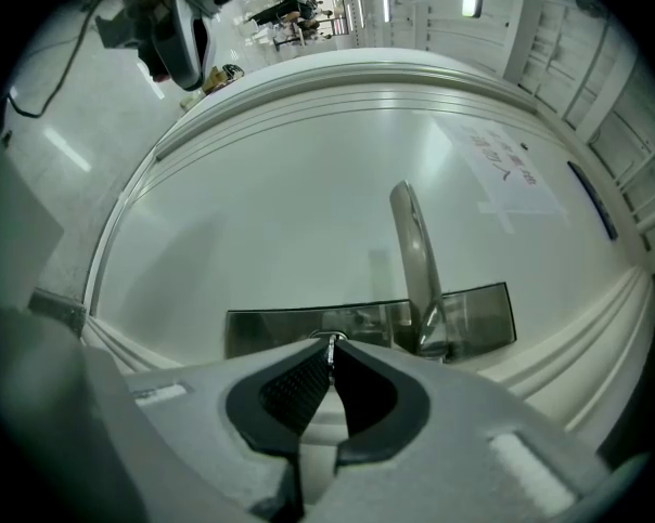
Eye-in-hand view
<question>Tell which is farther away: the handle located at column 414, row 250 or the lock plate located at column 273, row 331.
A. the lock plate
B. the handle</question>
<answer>A</answer>
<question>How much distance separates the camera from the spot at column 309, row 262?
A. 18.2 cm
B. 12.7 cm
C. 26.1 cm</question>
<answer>A</answer>
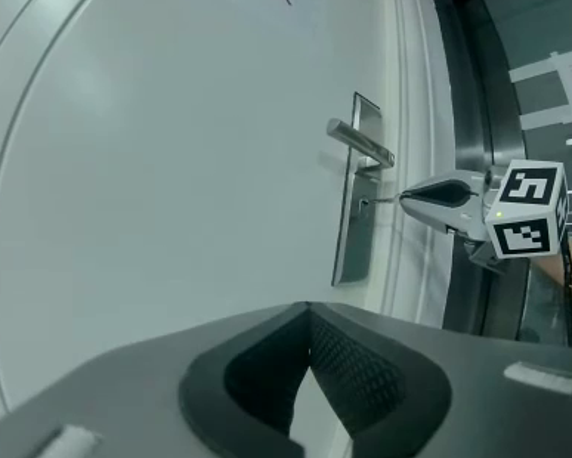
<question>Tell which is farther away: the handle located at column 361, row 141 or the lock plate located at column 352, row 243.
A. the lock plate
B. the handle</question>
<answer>A</answer>
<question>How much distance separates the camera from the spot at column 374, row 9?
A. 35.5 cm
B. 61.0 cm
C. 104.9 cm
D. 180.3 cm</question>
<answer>A</answer>
